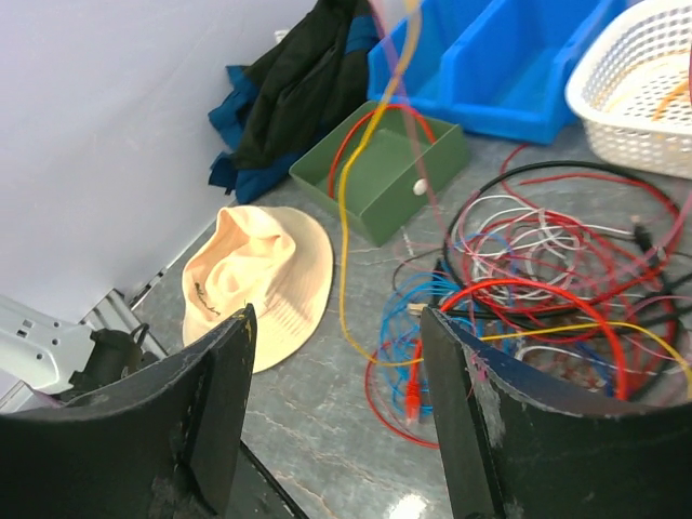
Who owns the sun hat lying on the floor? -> I can't tell from the photo.
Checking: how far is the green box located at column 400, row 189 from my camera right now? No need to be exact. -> 535 mm
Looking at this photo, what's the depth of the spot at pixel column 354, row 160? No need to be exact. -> 697 mm
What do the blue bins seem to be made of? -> They look like plastic.
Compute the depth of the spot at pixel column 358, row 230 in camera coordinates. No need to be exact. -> 575 mm
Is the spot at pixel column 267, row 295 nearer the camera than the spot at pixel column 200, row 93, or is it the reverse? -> the spot at pixel column 267, row 295
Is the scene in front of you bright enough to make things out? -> Yes, the scene is brightly lit and its main objects are easy to make out.
